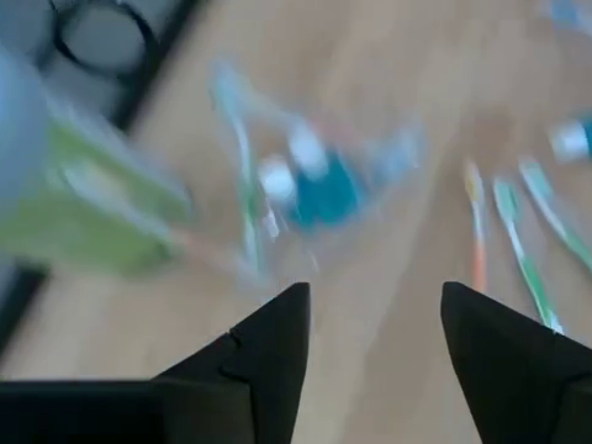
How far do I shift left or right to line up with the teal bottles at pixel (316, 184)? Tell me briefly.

From here, 2.6 cm to the left.

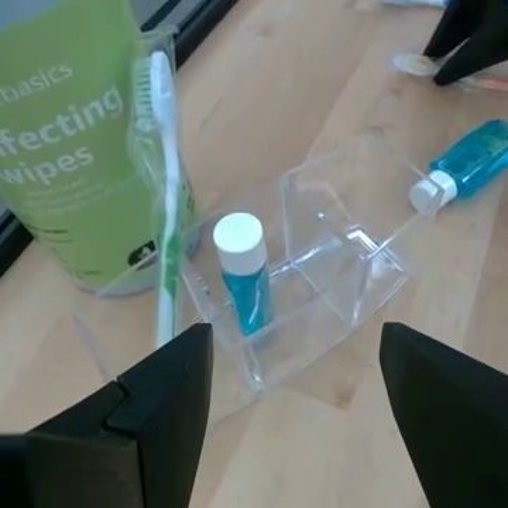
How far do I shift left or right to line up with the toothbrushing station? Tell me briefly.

From here, 3.7 cm to the right.

